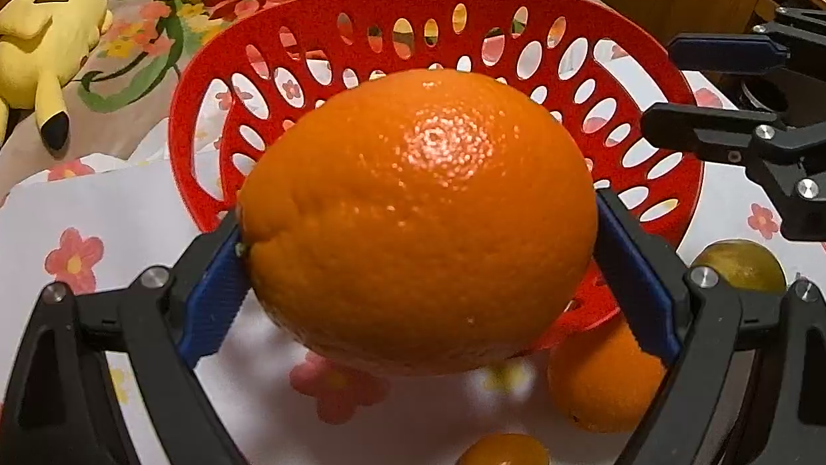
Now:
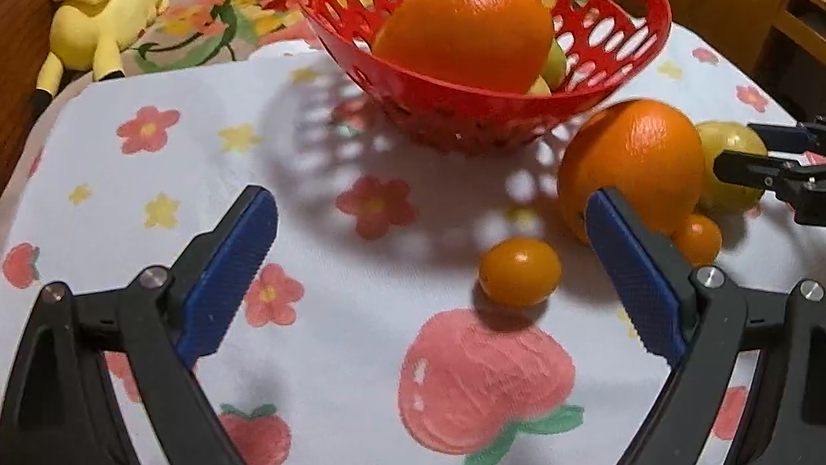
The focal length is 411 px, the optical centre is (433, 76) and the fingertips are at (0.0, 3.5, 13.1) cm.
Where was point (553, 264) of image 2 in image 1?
[540, 460]
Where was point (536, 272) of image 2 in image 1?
out of view
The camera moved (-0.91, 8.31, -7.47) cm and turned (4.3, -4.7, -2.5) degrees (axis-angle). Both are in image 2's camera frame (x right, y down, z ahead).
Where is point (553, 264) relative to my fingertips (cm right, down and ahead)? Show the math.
Same point in image 1: (540, 460)
Lens distortion: too large to triangulate
Depth ≈ 16.5 cm
Right of the camera ≈ 5.4 cm
Down from the camera ≈ 8.5 cm
Offset = (right, down, depth) - fingertips = (5.4, 8.5, 16.5) - (0.0, 3.5, 13.1) = (5.4, 5.0, 3.4) cm
Is that point where the fingertips would close? no
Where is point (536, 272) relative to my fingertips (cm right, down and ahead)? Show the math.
Same point in image 1: out of view, so can't triangulate
Depth ≈ 16.0 cm
Right of the camera ≈ 4.5 cm
Down from the camera ≈ 8.5 cm
Offset = (right, down, depth) - fingertips = (4.5, 8.5, 16.0) - (0.0, 3.5, 13.1) = (4.5, 5.0, 2.9) cm
Is that point where the fingertips would close? no
